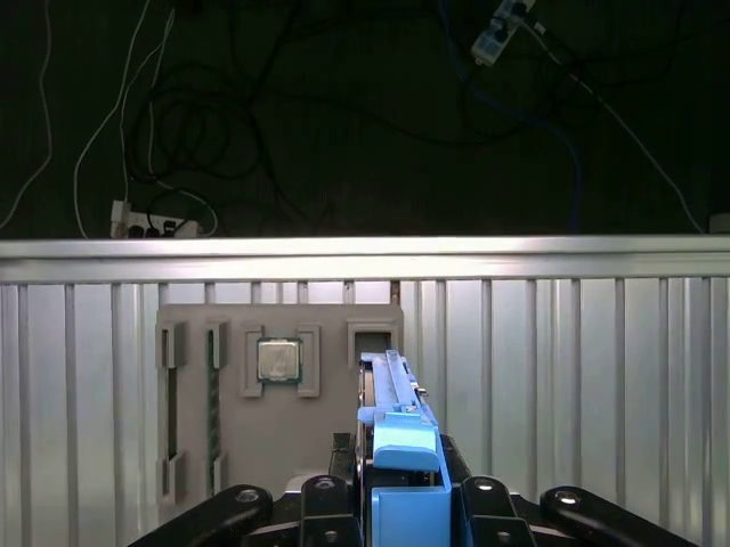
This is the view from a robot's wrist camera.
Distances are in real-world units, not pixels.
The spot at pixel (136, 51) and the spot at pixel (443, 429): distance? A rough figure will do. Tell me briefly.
About 131 cm, straight-line.
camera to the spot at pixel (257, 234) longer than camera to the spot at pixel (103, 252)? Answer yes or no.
Yes
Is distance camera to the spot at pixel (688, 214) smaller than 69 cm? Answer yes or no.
No
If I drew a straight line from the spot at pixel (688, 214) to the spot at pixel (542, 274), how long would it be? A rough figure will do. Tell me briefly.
They're about 116 cm apart.
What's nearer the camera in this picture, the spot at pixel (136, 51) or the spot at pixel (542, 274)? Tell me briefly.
The spot at pixel (542, 274) is in front.
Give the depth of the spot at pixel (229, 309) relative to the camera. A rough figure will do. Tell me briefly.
38 cm, roughly.
